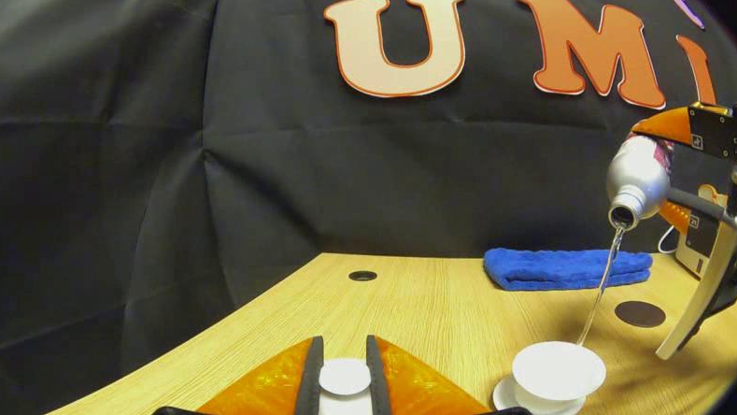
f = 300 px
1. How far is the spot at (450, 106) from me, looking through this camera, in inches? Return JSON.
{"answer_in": 22.7}
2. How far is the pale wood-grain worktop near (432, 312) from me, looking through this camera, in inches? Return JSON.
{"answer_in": 16.3}
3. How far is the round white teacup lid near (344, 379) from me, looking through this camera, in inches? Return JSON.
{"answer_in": 4.0}
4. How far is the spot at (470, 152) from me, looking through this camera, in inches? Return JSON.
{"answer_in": 23.4}
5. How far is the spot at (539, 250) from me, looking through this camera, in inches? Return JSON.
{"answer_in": 23.8}
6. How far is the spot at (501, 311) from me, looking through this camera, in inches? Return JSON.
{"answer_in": 15.6}
